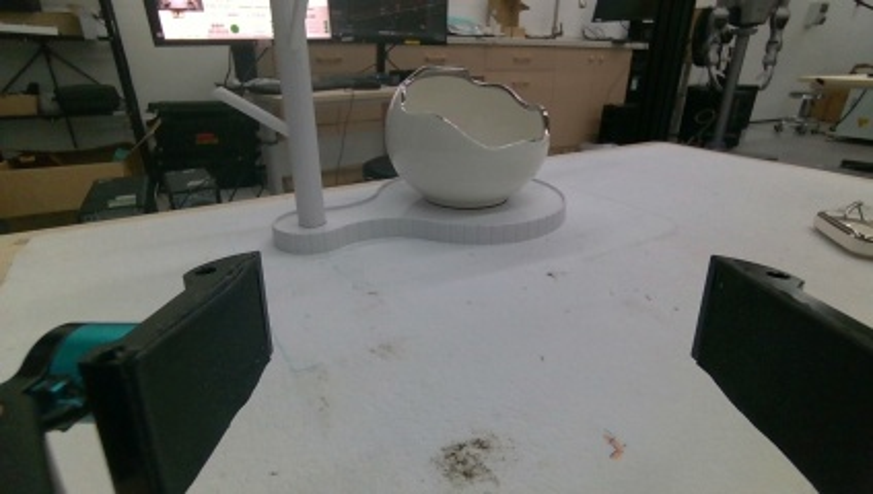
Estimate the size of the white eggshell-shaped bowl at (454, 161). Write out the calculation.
Actual size: about 12.6 cm
Opposite edges: (389, 105), (533, 176)
Apparent size = sqrt((533 - 389)^2 + (176 - 105)^2) = 161 px
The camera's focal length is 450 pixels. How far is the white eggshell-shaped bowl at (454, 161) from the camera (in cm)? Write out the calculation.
Depth = focal length * actual size / apparent size = 450 * 12.6 / 161 = 35.2 cm
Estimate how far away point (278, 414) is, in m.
0.177
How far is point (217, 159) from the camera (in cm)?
244.8
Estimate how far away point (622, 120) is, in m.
2.952
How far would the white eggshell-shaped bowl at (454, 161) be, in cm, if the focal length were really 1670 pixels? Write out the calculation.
Depth = focal length * actual size / apparent size = 1670 * 12.6 / 161 = 130.7 cm
